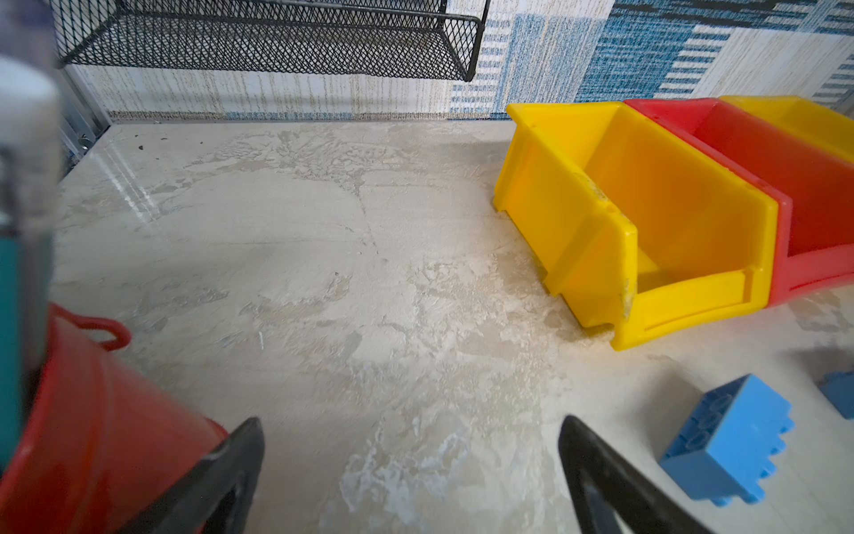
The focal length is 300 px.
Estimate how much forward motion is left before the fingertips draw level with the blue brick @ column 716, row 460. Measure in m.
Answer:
0.023
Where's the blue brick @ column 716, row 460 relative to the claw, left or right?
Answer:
right
